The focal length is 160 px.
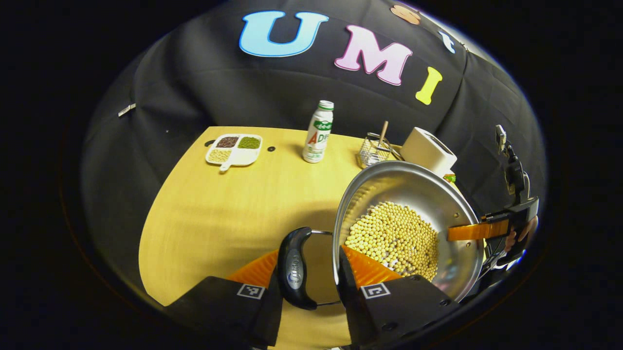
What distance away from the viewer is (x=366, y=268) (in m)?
0.092

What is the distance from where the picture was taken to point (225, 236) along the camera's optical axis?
9.50 inches

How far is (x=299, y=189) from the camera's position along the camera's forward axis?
0.372 metres

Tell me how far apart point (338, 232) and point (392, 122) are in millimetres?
830

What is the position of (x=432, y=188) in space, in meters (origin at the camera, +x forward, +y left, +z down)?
(0.224, -0.226, 0.022)

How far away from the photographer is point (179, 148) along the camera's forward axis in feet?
1.714

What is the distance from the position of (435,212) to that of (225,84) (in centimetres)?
76.5

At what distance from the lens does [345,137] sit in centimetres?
64.7

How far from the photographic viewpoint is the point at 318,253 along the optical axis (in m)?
0.254

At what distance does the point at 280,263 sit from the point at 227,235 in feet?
0.676

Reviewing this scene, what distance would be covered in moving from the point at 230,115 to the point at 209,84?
189 mm

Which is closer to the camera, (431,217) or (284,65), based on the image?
(431,217)

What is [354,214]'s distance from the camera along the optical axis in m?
0.206

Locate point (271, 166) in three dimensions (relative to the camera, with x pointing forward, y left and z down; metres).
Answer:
(0.416, 0.108, -0.036)

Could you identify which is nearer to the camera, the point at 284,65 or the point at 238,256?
the point at 238,256

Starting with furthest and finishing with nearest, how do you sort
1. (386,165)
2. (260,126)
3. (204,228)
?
(260,126) > (204,228) > (386,165)

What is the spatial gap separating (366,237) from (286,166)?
0.307 metres

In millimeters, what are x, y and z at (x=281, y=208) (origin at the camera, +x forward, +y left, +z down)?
(322, 64, 73)

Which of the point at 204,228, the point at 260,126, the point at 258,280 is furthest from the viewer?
the point at 260,126

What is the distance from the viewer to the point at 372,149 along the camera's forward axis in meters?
0.442

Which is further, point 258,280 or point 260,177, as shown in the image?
point 260,177

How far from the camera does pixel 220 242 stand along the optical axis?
0.230m

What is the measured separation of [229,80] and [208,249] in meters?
0.610
